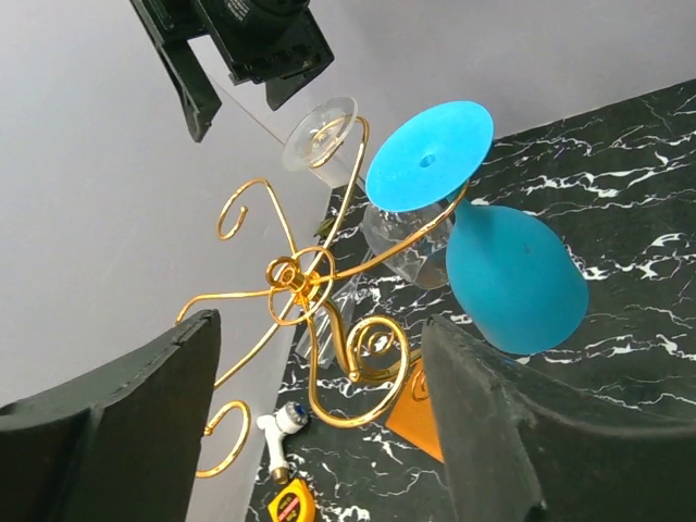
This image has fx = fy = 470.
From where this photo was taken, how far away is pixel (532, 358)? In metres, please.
Approximately 0.522 metres.
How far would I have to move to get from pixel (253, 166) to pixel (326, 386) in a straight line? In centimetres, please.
Best guess: 36.8 centimetres.
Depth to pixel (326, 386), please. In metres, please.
It's 0.669 metres away.
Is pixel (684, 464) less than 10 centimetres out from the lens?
Yes
